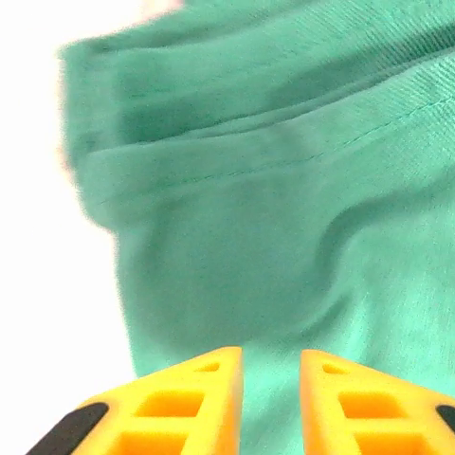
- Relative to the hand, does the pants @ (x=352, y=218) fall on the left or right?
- Right
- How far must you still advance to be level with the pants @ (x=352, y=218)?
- About 5.9cm
